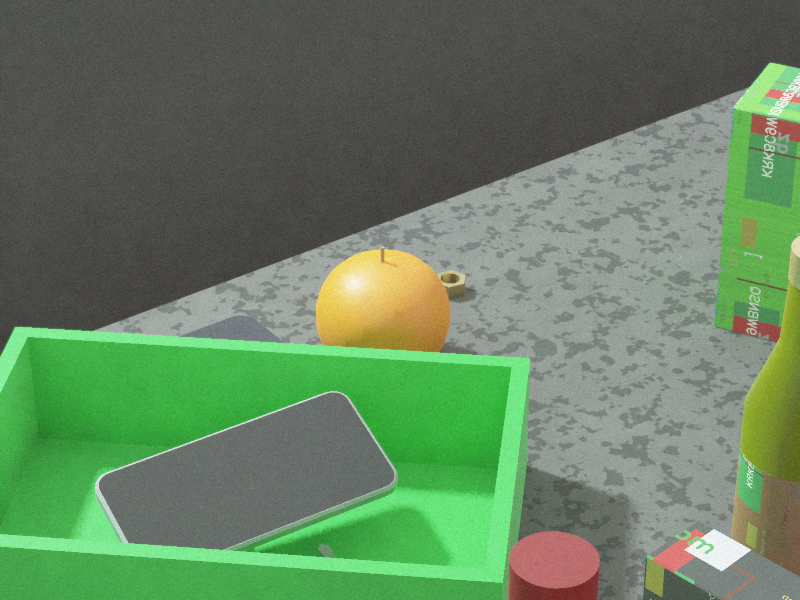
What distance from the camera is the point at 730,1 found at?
6.711ft

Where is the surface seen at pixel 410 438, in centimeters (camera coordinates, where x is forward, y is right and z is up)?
(125.4, 0.6, -8.0)

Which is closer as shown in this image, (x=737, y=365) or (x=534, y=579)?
(x=534, y=579)

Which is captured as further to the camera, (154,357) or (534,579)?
(154,357)

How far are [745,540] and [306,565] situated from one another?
0.224 metres

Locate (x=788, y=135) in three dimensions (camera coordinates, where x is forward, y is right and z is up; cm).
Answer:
(130.0, 23.4, 9.9)

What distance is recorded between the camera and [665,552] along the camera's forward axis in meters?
0.921

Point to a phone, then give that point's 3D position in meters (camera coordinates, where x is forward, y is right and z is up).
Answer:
(251, 480), at (1.170, -0.081, -0.098)

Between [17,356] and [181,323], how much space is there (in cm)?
18.6

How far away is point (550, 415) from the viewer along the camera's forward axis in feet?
4.297

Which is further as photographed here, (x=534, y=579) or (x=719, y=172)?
(x=719, y=172)

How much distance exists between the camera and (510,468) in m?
1.138

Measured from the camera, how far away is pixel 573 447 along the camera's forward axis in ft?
4.205

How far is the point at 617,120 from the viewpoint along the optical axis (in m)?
2.022

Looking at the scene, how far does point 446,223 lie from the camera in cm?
150.7

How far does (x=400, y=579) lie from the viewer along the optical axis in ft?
3.494

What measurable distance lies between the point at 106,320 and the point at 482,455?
0.580 metres

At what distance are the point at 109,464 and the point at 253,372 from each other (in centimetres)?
10.4
